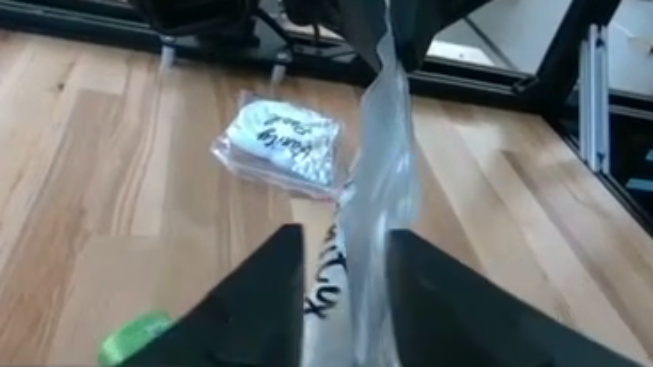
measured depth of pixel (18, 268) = 30.0 centimeters
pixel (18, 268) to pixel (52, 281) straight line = 2.0 centimeters
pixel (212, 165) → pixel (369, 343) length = 31.5 centimeters
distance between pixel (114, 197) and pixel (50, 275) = 7.6 centimeters
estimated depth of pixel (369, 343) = 12.3 centimeters
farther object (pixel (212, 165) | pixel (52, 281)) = pixel (212, 165)
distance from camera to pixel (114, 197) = 36.6 centimeters
